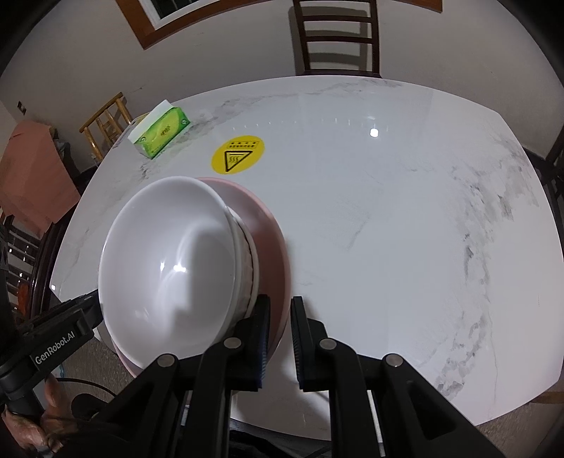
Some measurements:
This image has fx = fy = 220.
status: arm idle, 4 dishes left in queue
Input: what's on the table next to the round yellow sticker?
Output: a green and white tissue box
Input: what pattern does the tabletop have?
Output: grey marble-like veining
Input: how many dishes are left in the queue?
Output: 4 dishes
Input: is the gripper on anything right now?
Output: The rim of the pink dish is between its jaws, but I can't tell if they've closed on it.
Input: From the camera's viewpoint, is the pink plate seen at (271, 240) closer in than the white bowl seen at (165, 260)? (yes/no)
Output: Yes.
